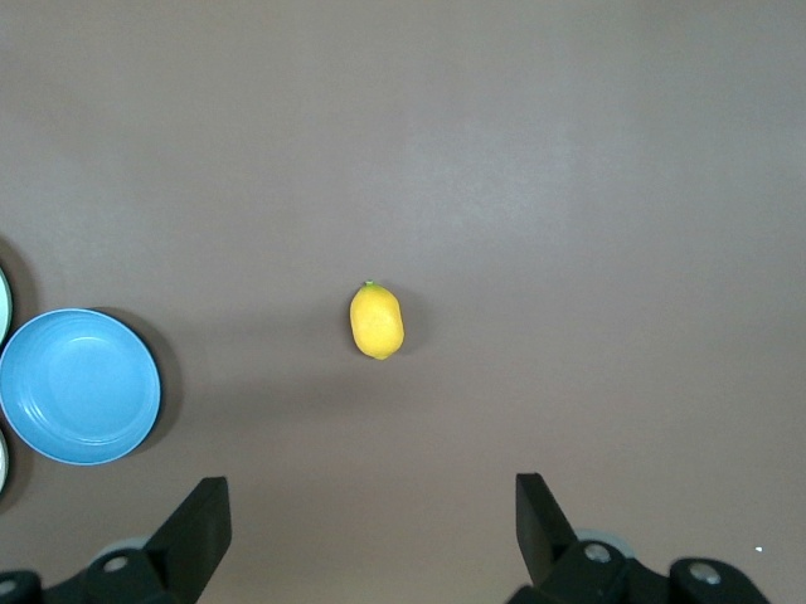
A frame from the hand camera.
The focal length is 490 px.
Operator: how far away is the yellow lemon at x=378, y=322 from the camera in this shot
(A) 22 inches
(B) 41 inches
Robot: (A)
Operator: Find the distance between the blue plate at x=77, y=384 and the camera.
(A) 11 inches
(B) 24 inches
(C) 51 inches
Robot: (B)
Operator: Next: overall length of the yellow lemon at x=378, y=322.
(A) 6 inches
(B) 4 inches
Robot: (B)
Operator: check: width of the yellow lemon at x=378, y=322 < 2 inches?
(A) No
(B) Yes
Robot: (A)
